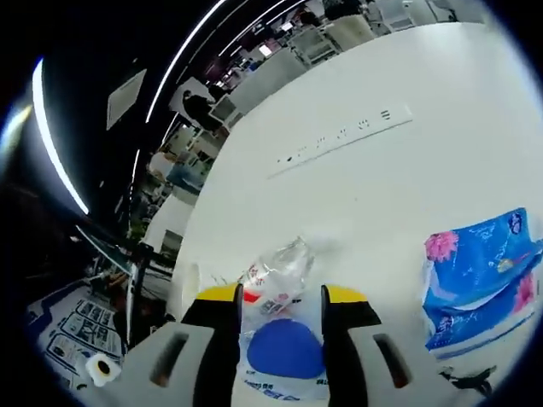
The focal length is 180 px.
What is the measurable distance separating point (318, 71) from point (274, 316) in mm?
765

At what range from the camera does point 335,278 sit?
16.9 centimetres

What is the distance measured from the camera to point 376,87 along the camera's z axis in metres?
0.266

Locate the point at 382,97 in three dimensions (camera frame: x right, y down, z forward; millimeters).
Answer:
(199, -196, 241)

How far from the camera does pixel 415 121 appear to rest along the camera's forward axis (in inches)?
6.79

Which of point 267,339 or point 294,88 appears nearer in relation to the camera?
point 267,339

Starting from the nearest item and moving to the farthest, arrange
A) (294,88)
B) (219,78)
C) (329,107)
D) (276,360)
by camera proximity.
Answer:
(276,360) < (329,107) < (294,88) < (219,78)

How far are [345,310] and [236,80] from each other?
3.624 m

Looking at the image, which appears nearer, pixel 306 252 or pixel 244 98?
pixel 306 252

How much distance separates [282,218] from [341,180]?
107mm

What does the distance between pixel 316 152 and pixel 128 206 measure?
599.0 cm

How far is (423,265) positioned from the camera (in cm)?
10.9

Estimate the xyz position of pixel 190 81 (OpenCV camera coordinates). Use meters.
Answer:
(-2.405, -3.573, 3.993)

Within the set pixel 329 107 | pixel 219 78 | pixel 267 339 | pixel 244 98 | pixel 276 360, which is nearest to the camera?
pixel 276 360

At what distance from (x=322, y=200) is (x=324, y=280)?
0.107m

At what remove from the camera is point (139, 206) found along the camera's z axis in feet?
14.753

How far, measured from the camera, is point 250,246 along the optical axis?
0.303m

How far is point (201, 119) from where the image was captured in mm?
2843

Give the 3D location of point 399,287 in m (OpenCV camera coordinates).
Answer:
(0.113, 0.075, 0.116)

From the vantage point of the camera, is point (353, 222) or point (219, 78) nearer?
point (353, 222)

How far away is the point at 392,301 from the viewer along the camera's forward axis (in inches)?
4.52

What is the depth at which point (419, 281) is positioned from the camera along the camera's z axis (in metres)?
0.104

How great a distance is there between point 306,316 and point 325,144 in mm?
264
